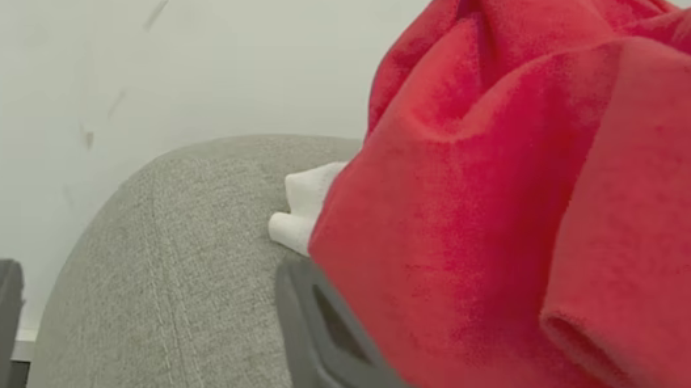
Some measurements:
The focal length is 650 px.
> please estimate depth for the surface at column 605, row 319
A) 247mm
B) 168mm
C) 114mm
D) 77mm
C)
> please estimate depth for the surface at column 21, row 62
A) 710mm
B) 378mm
B)
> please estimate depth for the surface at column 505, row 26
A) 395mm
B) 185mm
B)
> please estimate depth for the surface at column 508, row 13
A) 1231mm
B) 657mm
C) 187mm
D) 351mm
C)
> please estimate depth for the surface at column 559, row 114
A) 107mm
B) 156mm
B)
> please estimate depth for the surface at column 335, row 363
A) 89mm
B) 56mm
A)
